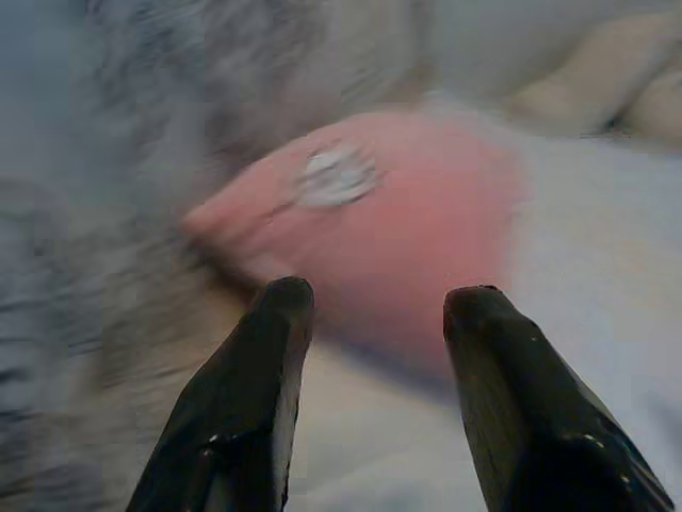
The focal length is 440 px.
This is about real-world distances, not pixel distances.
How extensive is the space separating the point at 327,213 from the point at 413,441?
170 millimetres

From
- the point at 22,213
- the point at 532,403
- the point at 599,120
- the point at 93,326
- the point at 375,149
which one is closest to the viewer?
the point at 532,403

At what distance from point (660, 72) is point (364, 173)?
833mm

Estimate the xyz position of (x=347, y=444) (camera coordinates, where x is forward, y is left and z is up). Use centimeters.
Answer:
(29.0, -0.2, -12.6)

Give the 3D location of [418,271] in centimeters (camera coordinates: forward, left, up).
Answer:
(30.5, -5.2, -1.0)

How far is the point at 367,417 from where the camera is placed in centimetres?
30.4

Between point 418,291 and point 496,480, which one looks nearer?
point 496,480

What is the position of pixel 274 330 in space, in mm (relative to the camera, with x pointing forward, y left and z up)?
(74, 12, -12)

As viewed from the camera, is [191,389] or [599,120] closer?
[191,389]

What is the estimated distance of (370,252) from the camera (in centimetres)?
30.4

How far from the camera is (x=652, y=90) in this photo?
854 millimetres

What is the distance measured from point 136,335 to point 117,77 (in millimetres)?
166

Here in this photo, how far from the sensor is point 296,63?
488 millimetres

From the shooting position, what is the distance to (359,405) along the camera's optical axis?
310 mm

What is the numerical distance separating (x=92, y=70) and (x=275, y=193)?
133 mm

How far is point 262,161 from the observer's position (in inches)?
13.56

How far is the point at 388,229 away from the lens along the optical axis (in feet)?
1.041

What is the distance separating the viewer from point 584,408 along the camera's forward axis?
2.38 inches

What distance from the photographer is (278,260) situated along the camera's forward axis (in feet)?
0.998

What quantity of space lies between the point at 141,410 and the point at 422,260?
21.3 centimetres

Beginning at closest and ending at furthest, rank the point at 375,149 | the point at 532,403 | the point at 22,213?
the point at 532,403
the point at 22,213
the point at 375,149

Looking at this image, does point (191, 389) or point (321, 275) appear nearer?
point (191, 389)

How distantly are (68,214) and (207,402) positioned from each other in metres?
0.235
